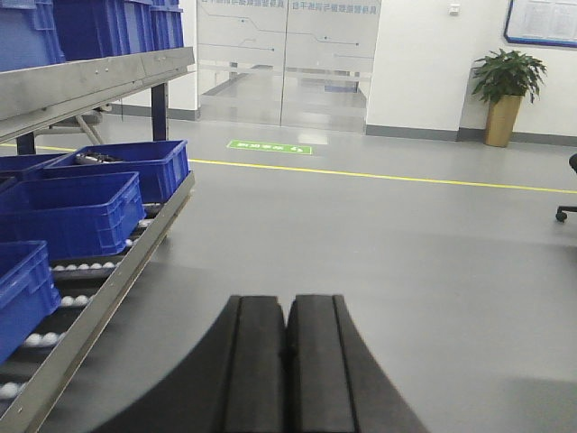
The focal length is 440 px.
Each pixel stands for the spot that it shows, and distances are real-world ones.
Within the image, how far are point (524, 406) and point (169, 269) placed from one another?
54.27 inches

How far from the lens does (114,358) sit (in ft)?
4.582

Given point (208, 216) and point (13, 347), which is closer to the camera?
point (13, 347)

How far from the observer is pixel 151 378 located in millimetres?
1326

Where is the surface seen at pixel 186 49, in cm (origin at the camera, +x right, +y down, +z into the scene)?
(-37.8, -59.2, 177.9)

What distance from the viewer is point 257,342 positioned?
0.100 meters

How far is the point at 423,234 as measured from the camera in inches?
95.66

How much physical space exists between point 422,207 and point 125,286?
205.5 centimetres

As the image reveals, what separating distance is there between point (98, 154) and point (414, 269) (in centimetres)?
150.1

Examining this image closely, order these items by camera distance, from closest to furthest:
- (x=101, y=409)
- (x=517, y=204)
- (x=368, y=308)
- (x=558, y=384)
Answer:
(x=101, y=409) → (x=558, y=384) → (x=368, y=308) → (x=517, y=204)

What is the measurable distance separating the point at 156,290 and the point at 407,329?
0.971m

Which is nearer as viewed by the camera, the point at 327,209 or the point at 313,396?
the point at 313,396

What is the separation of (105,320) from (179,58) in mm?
1026

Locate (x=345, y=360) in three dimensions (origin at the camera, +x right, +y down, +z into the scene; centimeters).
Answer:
(1.4, 3.5, 9.4)

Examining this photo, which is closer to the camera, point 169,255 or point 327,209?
point 169,255

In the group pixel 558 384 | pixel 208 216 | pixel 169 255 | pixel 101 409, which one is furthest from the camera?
pixel 208 216

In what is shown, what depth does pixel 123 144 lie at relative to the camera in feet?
6.443

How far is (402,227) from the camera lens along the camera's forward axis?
249.3 centimetres

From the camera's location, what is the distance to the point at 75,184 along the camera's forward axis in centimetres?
153.9

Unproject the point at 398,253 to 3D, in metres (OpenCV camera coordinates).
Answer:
(0.580, 0.277, 2.197)

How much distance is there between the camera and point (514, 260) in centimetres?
221.1

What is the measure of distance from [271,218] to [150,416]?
242.7 cm

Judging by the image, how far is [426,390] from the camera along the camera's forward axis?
1356 millimetres
